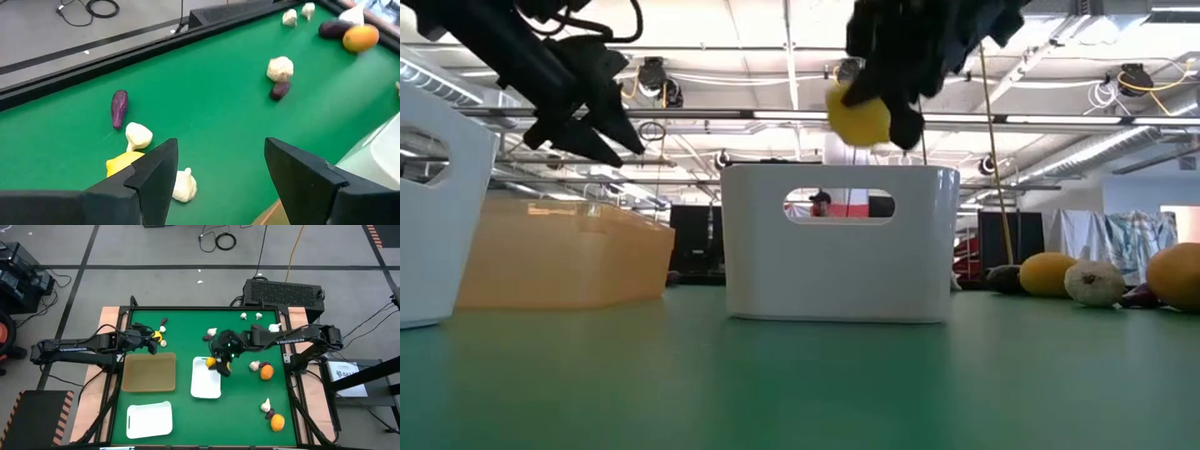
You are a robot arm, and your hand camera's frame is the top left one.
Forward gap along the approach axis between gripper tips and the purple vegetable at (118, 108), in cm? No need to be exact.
Roughly 17 cm.
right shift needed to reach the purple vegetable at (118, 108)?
No.
